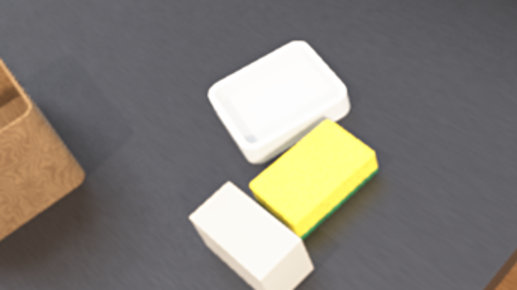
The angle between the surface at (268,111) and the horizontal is 0°.
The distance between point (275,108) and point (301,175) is 123 millimetres.
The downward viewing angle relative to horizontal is 49°.
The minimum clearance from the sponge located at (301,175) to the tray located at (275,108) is 17 millimetres.
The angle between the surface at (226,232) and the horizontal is 0°.
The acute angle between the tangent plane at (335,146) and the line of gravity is 90°.
